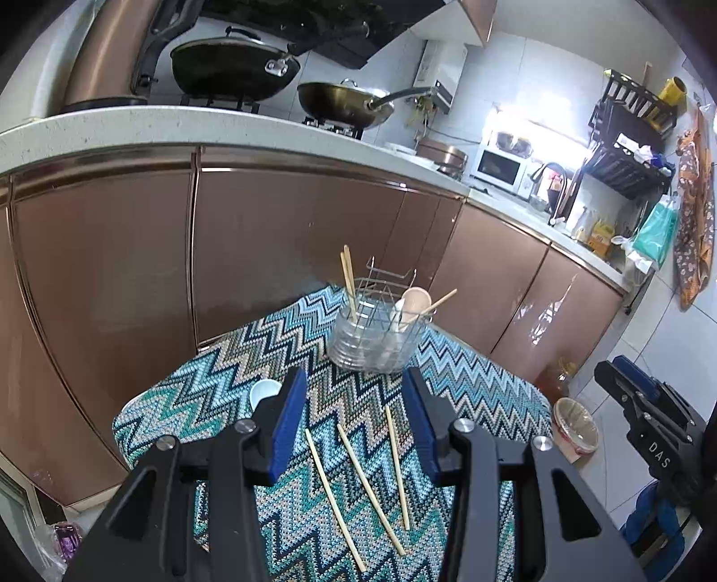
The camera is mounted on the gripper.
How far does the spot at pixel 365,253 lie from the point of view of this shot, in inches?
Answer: 28.2
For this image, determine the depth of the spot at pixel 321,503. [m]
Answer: 0.239
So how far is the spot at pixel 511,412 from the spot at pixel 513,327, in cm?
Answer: 85.6
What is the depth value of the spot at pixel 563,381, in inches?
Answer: 36.9
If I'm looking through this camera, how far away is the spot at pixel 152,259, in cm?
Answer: 28.9
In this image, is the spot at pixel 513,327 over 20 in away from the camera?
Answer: yes
